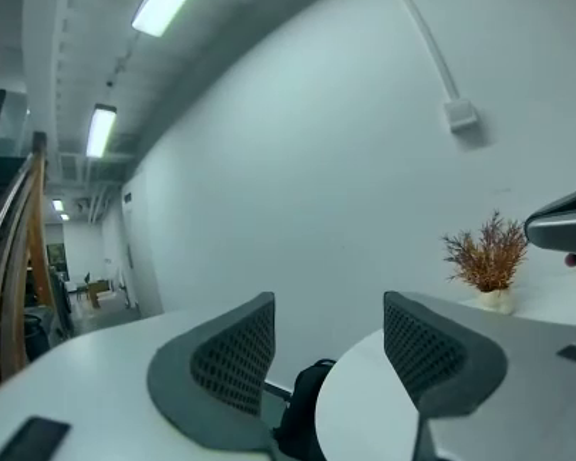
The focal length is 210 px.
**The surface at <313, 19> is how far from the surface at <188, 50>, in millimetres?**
1187 millimetres

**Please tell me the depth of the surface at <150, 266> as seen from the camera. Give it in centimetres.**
261.4 centimetres

